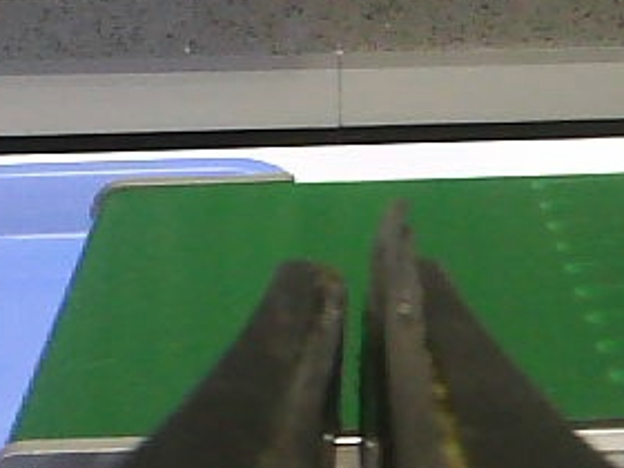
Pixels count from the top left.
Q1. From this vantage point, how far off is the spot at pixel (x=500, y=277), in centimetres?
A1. 37.6 cm.

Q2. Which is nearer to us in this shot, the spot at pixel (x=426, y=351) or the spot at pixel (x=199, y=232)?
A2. The spot at pixel (x=426, y=351).

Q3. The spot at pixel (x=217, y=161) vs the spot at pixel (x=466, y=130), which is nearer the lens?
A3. The spot at pixel (x=217, y=161).

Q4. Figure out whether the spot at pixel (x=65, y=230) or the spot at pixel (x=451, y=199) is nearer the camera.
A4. The spot at pixel (x=451, y=199).

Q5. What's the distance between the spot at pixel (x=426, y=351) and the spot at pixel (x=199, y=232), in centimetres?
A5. 32.1 cm.

